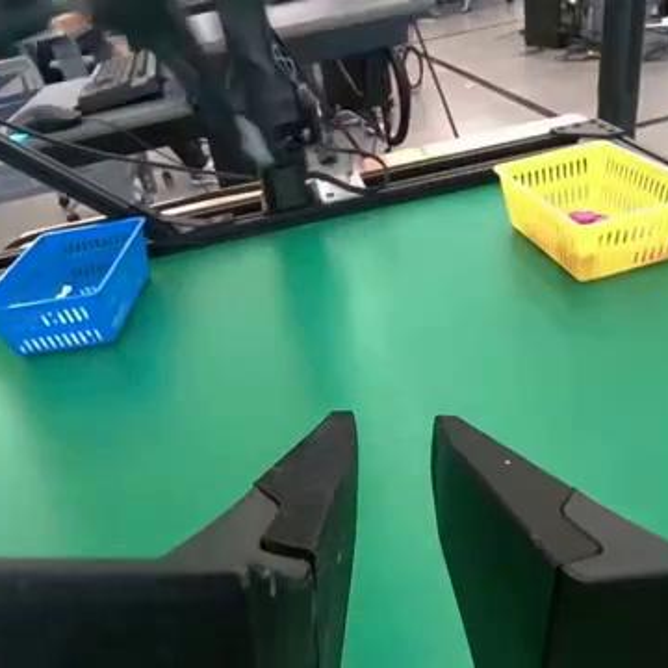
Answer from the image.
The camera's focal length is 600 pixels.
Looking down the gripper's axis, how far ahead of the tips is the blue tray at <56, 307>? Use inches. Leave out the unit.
14.2
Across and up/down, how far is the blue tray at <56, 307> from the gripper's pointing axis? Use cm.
23.9 left, 9.0 down
